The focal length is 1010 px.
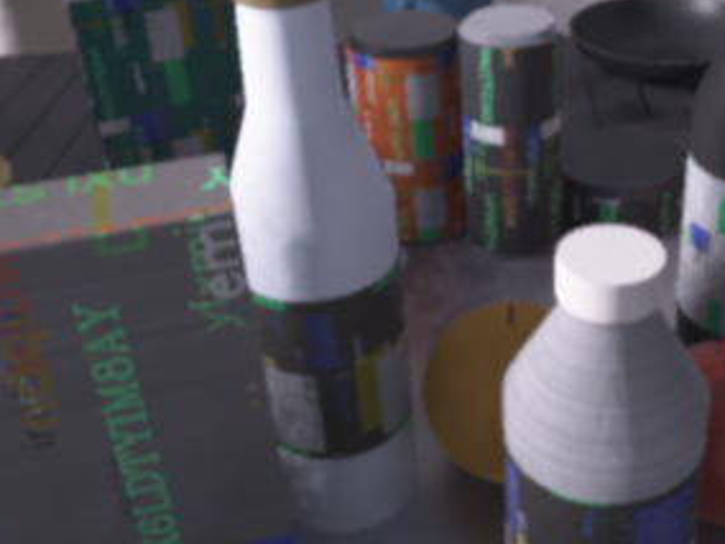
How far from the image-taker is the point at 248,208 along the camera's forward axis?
34.6cm

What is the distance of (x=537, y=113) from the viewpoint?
1.686 feet

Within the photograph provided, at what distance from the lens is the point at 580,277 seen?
0.885 feet

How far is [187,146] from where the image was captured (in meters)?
0.596

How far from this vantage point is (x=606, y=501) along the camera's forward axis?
289 millimetres

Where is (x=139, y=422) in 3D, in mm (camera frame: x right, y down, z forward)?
(-68, 46, 324)

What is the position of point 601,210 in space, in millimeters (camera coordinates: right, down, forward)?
(135, -35, 560)

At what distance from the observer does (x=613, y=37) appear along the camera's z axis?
804 millimetres

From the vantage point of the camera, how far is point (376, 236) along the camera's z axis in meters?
0.352

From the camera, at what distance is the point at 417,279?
1.840 feet

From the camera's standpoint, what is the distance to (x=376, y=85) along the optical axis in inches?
21.04
